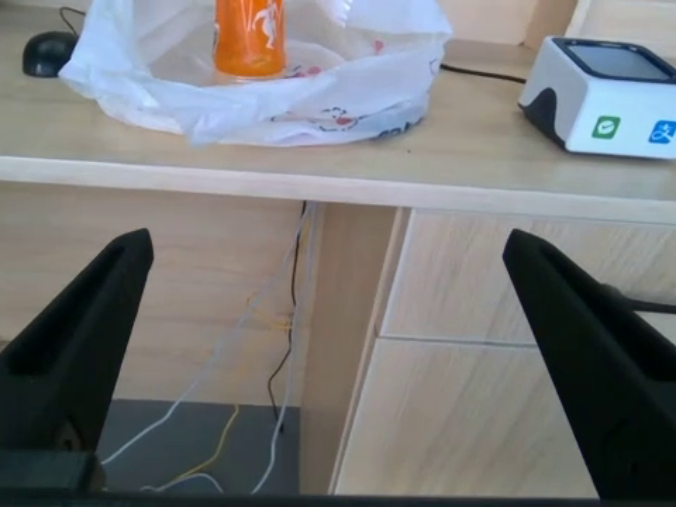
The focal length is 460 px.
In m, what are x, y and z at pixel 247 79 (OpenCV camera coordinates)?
(-0.083, -0.158, 0.416)

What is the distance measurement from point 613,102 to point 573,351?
13.11 inches

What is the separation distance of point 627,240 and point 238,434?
39.13 inches

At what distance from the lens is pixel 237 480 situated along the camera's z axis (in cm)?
105.0

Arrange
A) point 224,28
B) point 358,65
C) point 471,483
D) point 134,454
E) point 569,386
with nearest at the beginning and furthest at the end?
1. point 569,386
2. point 358,65
3. point 224,28
4. point 471,483
5. point 134,454

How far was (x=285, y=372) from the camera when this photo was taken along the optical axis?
1.107 metres

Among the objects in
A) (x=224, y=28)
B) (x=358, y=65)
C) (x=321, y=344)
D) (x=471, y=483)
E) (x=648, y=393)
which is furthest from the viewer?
(x=321, y=344)

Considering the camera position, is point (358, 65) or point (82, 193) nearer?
point (358, 65)

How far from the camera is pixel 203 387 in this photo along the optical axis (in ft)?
3.762

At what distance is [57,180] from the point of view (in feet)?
0.992

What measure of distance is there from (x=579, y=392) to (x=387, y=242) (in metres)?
0.262

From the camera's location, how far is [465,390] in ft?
1.527

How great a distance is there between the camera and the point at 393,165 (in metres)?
0.339

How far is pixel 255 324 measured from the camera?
3.312 ft

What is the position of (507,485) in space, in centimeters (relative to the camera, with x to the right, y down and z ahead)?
(20.5, 28.3, 57.6)

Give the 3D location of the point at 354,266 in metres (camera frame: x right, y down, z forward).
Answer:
(0.016, 0.015, 0.501)

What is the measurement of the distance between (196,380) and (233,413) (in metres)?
0.127

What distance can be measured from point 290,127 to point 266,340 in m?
0.778

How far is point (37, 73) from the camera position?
416 mm

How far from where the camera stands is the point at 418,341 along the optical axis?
0.421 meters

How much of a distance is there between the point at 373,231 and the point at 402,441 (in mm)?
245

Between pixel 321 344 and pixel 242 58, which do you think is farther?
pixel 321 344

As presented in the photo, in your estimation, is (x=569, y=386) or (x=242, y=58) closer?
(x=569, y=386)
